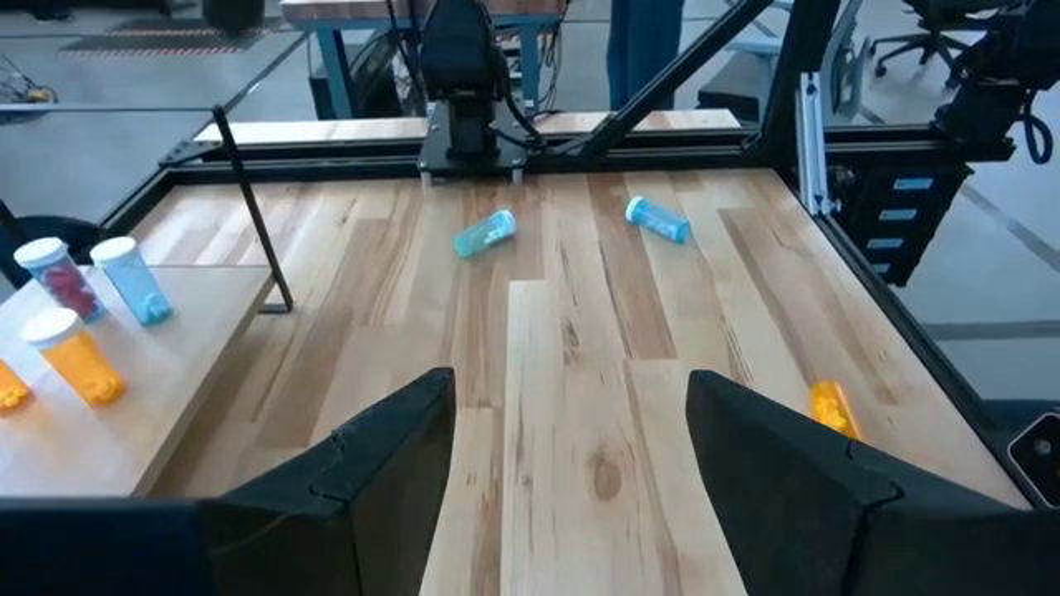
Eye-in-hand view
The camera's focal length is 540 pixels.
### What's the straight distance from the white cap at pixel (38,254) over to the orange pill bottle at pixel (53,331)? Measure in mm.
90 mm

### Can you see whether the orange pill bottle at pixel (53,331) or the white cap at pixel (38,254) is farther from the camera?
the white cap

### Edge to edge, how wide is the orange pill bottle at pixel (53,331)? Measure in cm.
2.7 cm

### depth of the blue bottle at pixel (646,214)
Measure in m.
0.540 m

